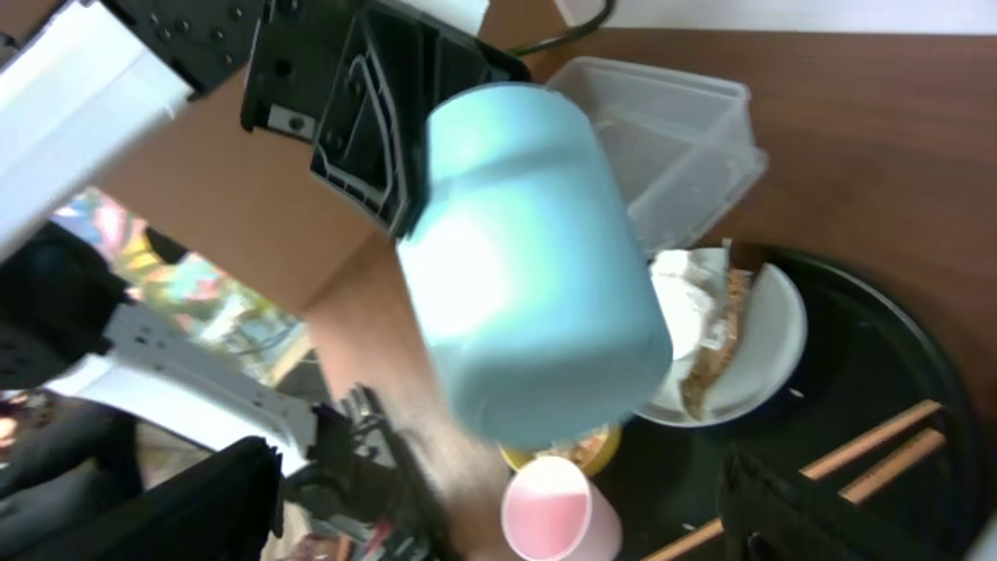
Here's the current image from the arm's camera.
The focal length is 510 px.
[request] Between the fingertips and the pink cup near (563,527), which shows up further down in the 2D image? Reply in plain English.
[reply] The pink cup near (563,527) is further down in the 2D image.
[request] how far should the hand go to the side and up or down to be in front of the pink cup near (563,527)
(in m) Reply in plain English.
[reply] To aim the arm at the pink cup near (563,527), jog it 0.054 m to the right and 0.280 m down.
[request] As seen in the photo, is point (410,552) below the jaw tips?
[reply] Yes.
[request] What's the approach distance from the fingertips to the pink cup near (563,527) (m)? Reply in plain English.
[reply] Along where the gripper points, the separation between its tips and the pink cup near (563,527) is 0.216 m.
